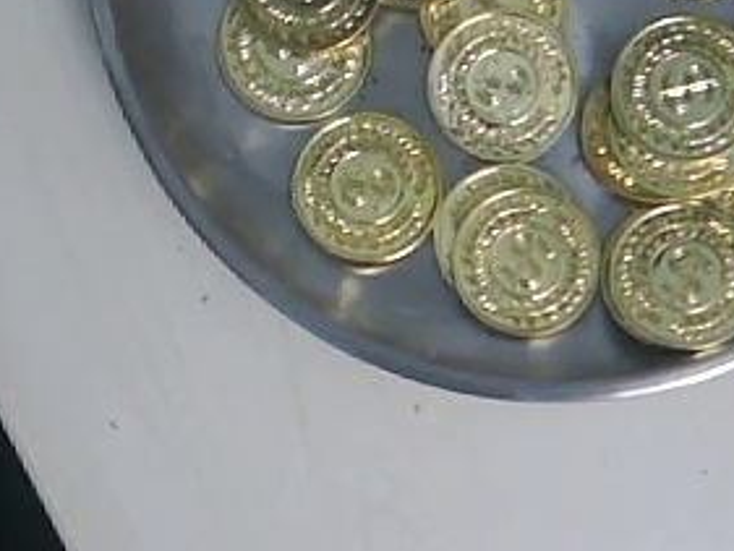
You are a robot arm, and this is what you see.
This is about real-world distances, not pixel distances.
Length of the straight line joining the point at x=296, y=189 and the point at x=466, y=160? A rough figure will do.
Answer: 4 cm.
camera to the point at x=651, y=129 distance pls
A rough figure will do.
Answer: 28 cm.
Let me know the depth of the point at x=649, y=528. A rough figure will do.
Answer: 29 cm.
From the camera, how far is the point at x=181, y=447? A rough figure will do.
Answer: 30 cm.
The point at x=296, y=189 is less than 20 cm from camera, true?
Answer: No.
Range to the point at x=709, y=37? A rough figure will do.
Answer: 29 cm.
